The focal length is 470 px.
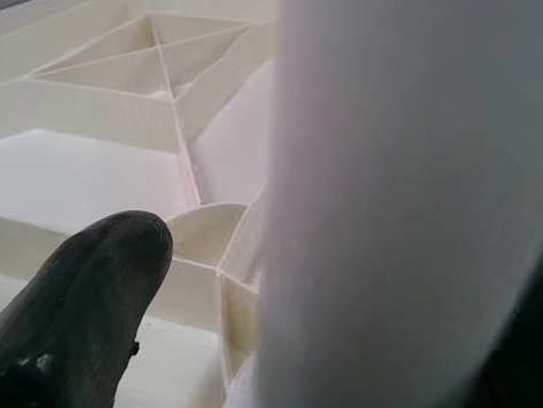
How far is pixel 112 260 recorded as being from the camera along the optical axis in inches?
2.92

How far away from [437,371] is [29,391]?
5.0 centimetres

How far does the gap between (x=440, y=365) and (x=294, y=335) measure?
0.019 meters

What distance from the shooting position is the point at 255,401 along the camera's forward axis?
7.2cm

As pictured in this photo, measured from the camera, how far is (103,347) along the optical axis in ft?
0.222

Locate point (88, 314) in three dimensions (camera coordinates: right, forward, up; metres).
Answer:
(-0.025, 0.065, -0.015)

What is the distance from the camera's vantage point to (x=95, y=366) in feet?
0.214

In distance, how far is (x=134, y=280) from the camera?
0.263 feet

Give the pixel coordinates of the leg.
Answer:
[431,171]

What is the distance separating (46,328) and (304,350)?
33mm

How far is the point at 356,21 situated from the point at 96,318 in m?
0.053

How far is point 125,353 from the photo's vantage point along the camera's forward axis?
0.247 ft

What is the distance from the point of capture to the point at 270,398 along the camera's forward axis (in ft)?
0.225

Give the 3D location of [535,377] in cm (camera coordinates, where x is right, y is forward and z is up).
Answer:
(3.5, 6.5, -2.3)

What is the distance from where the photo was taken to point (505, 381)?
67mm
